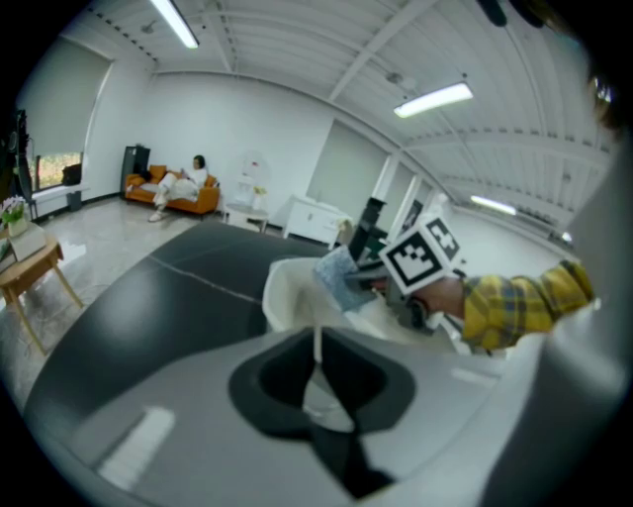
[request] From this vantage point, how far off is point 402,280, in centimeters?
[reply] 16.7 cm from the camera.
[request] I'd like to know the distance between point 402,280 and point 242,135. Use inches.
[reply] It's about 118.8 in.
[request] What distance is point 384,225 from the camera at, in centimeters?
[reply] Looks like 351.6 cm.
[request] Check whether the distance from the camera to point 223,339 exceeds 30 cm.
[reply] No
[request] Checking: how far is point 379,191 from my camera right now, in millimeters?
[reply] Around 3086 mm.
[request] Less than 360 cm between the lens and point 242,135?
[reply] Yes
